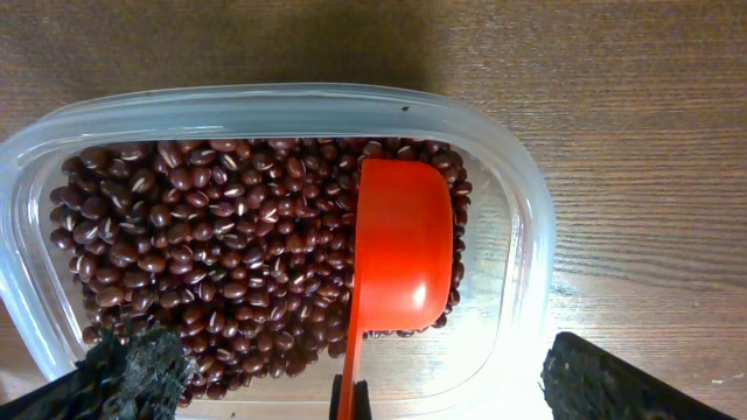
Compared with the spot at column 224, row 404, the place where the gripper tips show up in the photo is higher.
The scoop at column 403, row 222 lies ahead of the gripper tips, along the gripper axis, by 28 millimetres.
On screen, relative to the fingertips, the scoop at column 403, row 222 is higher.
